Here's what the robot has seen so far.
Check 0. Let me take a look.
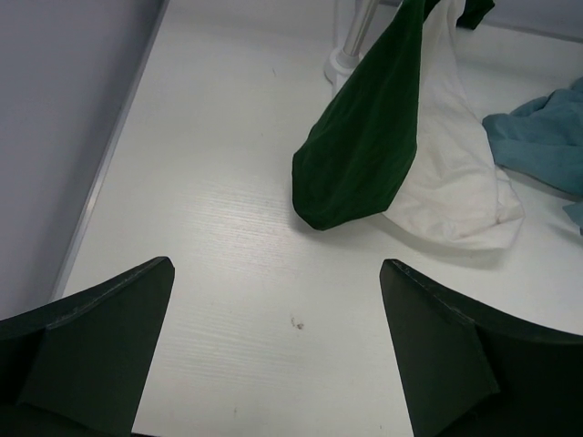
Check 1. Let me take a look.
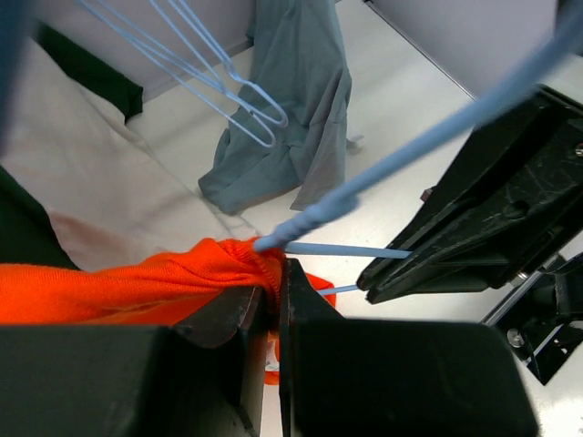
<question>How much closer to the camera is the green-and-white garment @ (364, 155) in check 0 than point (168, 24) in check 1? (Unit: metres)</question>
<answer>0.255 metres</answer>
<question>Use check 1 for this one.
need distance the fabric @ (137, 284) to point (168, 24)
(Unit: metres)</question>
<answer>0.632 metres</answer>
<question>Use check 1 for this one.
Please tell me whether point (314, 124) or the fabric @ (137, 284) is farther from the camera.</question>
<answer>Point (314, 124)</answer>
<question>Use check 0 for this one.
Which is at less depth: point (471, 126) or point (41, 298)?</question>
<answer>Point (41, 298)</answer>
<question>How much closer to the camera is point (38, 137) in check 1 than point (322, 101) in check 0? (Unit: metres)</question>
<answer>0.102 metres</answer>
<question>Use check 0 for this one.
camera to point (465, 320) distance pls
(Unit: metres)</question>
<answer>0.082 metres</answer>
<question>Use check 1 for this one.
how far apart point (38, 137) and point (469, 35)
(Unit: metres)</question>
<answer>0.799 metres</answer>
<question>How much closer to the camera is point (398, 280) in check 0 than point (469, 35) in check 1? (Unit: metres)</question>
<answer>0.605 metres</answer>
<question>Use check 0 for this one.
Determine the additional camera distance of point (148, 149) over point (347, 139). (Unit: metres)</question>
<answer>0.148 metres</answer>
